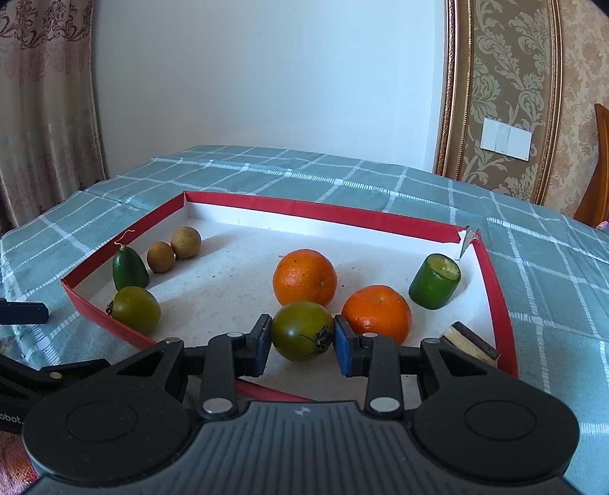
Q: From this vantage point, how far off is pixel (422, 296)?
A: 0.20 meters
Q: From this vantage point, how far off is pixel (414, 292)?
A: 0.21 meters
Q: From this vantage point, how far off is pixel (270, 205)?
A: 0.29 meters
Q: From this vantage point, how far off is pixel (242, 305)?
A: 0.20 meters
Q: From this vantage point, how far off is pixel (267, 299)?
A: 0.21 meters
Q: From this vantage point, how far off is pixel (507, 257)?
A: 0.27 meters
